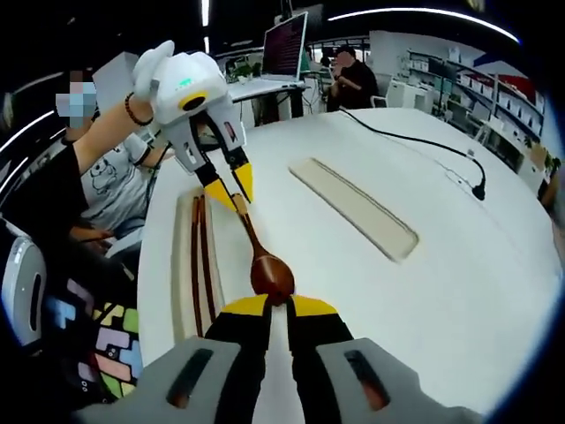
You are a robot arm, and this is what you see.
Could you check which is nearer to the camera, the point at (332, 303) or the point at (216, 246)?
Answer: The point at (332, 303).
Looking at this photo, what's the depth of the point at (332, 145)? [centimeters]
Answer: Approx. 37.3 cm.
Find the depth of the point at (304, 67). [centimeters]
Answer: Approx. 124.8 cm.
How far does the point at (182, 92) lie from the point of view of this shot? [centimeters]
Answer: Approx. 10.7 cm.
